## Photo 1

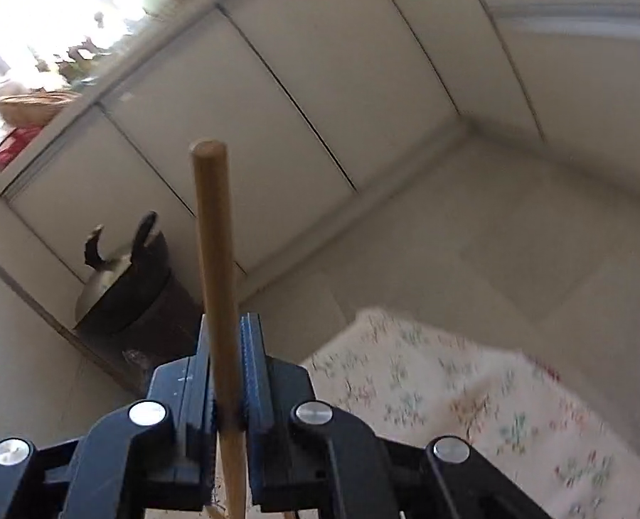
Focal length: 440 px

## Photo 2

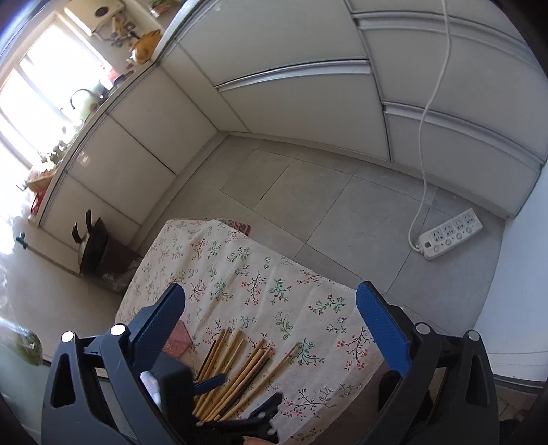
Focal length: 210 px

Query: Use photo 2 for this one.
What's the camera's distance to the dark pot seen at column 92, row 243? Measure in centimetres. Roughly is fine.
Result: 76 cm
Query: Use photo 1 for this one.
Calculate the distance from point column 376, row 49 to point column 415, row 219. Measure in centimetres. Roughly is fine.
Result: 47 cm
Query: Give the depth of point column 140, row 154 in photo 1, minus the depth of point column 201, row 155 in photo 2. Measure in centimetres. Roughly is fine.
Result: -23 cm
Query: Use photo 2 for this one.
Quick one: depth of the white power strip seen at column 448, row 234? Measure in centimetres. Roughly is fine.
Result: 41 cm
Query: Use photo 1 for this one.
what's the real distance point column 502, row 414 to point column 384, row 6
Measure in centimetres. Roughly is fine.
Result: 105 cm
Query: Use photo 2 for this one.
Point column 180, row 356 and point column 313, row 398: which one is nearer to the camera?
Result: Point column 313, row 398
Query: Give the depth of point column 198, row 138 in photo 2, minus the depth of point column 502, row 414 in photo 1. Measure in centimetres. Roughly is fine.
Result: 83 cm
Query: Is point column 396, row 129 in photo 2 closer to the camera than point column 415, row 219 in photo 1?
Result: Yes
